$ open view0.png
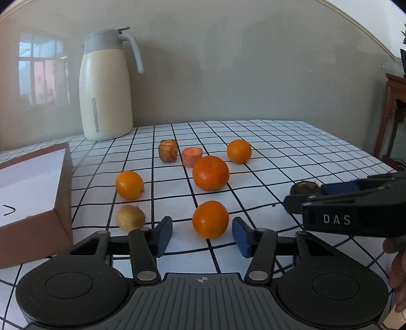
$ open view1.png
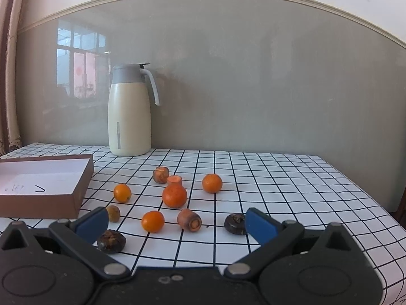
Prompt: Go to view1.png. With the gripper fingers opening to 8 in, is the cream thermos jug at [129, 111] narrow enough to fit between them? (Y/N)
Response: Y

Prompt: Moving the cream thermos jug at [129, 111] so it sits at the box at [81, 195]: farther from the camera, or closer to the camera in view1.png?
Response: Closer

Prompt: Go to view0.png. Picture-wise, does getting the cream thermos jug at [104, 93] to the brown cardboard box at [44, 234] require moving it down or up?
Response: Down

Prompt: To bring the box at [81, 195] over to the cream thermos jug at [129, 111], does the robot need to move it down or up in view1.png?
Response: Up

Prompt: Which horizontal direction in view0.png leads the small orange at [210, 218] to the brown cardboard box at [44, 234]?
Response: Left

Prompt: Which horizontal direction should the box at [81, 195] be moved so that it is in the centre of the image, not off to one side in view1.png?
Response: Right

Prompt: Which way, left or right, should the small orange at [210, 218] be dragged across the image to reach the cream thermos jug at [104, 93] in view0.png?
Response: Left

